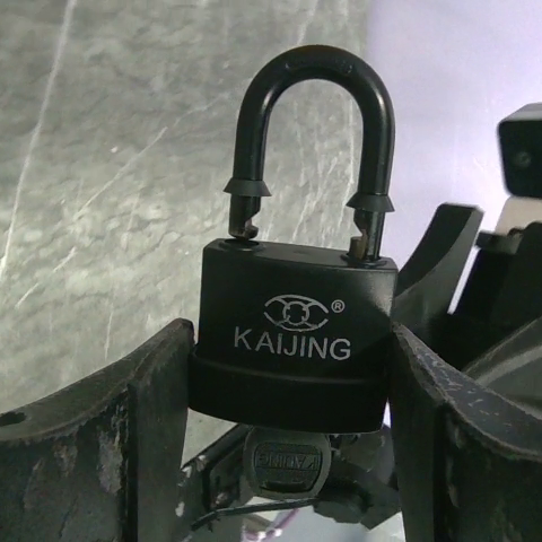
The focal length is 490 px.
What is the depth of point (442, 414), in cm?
8.2
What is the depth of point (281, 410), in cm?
12.8
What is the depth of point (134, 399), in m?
0.088
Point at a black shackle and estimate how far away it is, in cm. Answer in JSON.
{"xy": [307, 62], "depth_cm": 12.1}
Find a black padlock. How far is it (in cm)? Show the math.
Location: (287, 364)
Opposite edges: (283, 428), (320, 45)
Size in the image = sqrt((320 - 283)^2 + (428 - 45)^2) = 385 px
True size ≈ 9.9 cm
Distance = focal length * true size / size in the image = 490 * 9.9 / 385 = 12.6 cm
